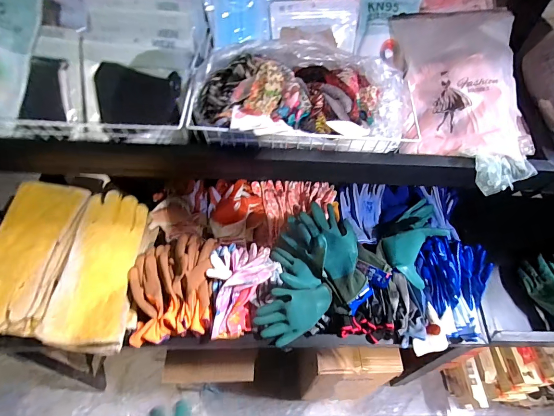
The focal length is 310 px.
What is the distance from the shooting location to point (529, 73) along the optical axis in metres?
0.611

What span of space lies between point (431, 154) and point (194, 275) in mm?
579

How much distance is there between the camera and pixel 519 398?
3.648 ft

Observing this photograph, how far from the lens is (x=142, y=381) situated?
1339 millimetres

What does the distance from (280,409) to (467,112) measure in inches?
49.20

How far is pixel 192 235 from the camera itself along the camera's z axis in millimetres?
804

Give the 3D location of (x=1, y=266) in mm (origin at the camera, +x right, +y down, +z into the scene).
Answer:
(-569, 123, 697)

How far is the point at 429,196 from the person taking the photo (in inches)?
34.47

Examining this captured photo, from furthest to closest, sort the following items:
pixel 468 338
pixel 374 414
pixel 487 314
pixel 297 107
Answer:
pixel 374 414 → pixel 487 314 → pixel 468 338 → pixel 297 107

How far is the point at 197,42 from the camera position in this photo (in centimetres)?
60.7

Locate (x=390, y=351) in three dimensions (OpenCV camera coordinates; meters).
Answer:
(0.328, 0.410, 0.870)

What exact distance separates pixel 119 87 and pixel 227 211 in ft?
1.331

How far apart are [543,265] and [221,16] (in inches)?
39.13

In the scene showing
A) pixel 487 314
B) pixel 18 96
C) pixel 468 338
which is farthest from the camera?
pixel 487 314

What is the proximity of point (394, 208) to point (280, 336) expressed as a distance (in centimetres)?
45.8

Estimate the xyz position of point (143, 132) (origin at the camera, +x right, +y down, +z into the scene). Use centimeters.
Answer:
(-21.9, -12.5, 53.7)

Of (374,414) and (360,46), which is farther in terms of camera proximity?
(374,414)

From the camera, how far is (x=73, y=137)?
0.581 metres

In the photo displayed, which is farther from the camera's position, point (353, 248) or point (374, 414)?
point (374, 414)

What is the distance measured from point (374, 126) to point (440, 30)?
243 millimetres

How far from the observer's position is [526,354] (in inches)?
42.92

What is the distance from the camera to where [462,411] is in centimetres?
119.4

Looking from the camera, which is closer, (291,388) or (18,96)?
(18,96)
